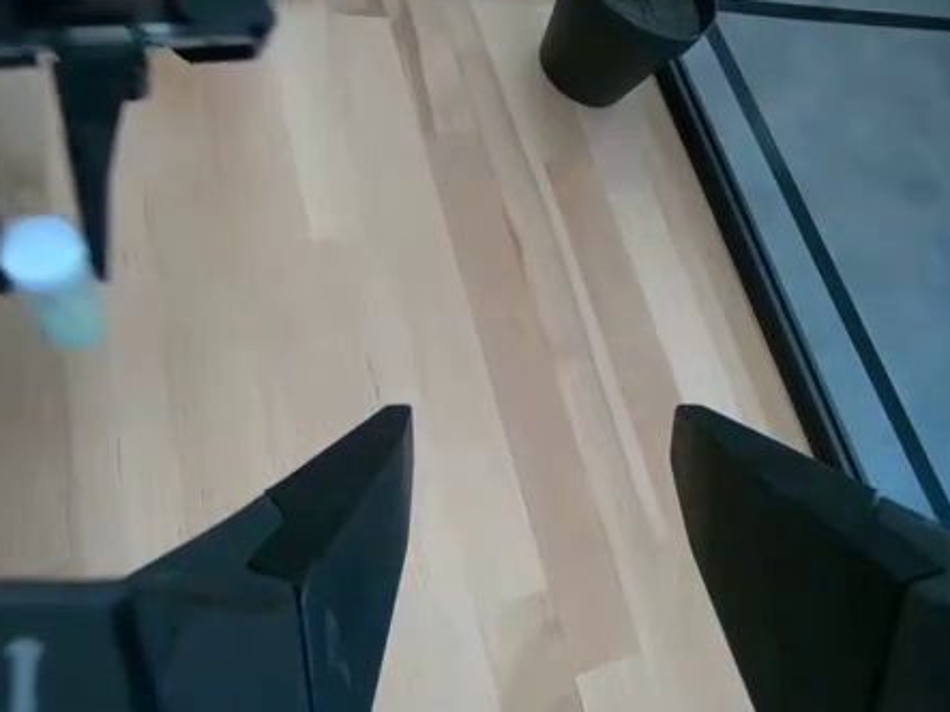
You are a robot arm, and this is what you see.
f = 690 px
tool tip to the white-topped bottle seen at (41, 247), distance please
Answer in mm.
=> About 202 mm.
